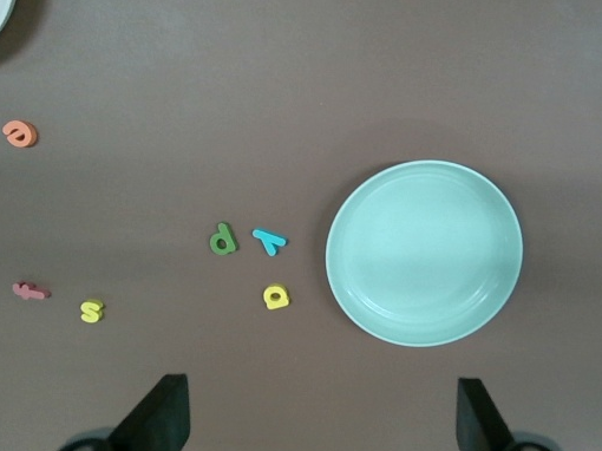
Prompt: How far must you still advance to be level with the plate @ (423, 249)?
Response: 0.316 m.

Prompt: Where is the plate @ (423, 249) left-right relative to the gripper fingers, and how far?
Response: 0.083 m to the right.

